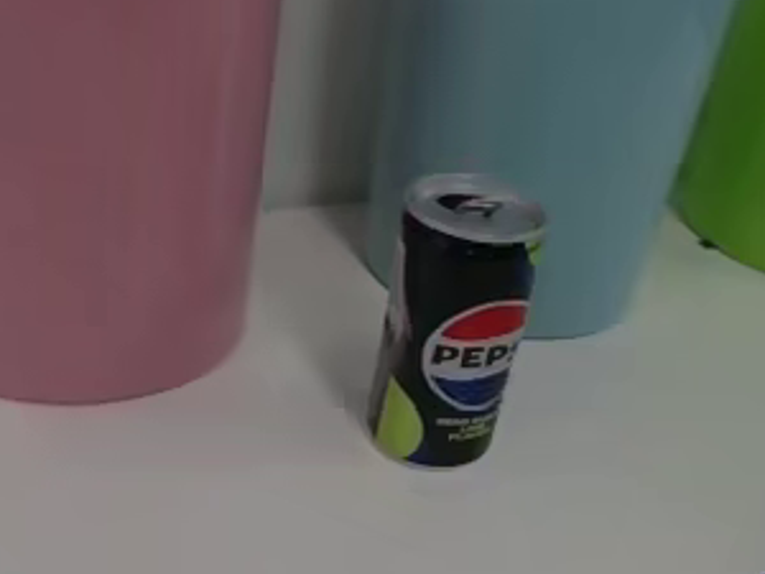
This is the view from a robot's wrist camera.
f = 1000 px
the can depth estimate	34.6 centimetres.
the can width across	5.0 centimetres.
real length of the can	11.3 centimetres.
